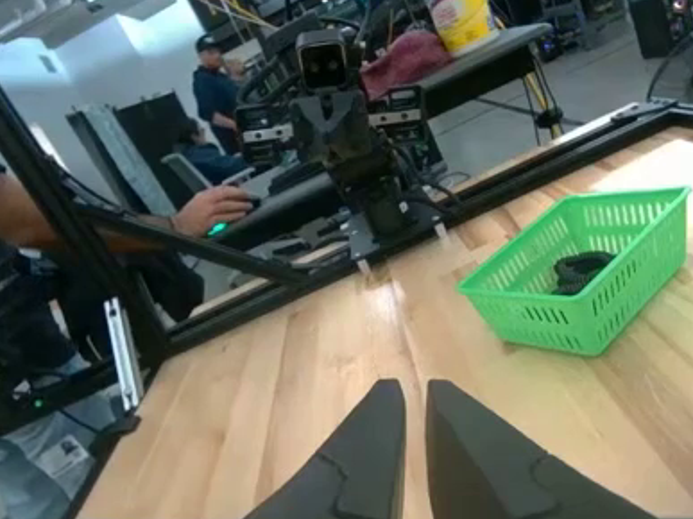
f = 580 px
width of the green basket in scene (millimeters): 171
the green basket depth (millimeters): 375
